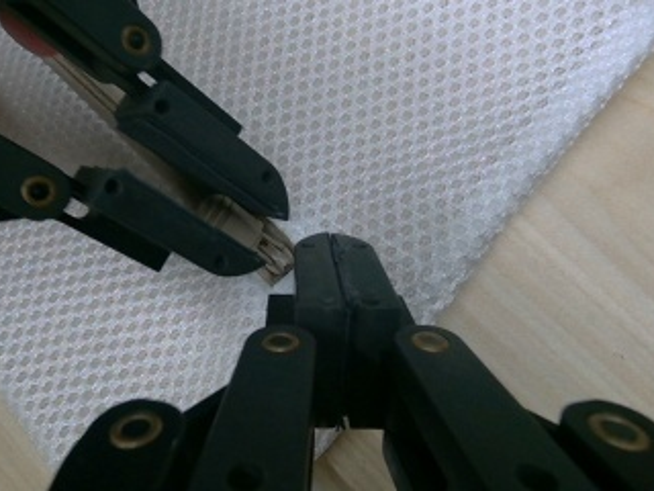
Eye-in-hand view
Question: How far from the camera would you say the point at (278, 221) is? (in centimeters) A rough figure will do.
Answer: 11 cm, roughly.

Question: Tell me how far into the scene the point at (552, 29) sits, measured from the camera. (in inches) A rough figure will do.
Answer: It's about 5 in away.

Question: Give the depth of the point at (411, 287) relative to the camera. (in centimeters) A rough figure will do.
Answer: 10 cm from the camera.

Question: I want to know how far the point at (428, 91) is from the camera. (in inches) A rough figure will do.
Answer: Depth: 5 in.

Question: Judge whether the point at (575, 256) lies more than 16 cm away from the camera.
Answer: no

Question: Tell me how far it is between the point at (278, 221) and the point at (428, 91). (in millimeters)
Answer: Looks like 56 mm.

